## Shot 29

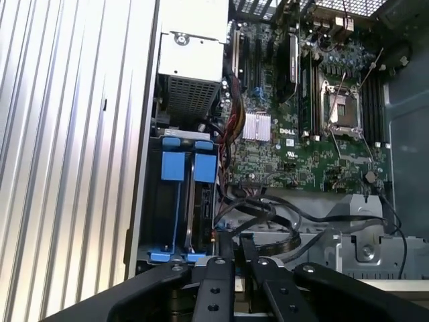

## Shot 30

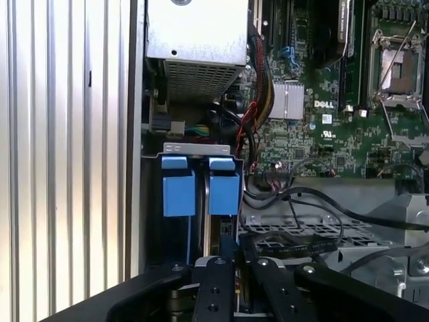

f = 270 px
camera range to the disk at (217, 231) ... 7.2 in.
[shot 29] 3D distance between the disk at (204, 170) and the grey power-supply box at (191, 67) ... 3.9 in.
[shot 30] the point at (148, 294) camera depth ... 3.4 in.
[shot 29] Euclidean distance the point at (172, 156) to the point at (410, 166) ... 15.6 in.
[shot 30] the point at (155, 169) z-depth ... 6.9 in.
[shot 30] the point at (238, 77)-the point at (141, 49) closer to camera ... The point at (141, 49).
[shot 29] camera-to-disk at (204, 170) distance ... 9.8 in.
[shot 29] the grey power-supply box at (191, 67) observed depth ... 10.0 in.
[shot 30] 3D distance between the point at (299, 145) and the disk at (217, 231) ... 7.6 in.
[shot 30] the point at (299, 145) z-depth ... 13.0 in.
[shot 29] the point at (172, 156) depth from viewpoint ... 9.7 in.
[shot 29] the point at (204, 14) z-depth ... 10.5 in.
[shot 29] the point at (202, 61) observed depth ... 10.2 in.
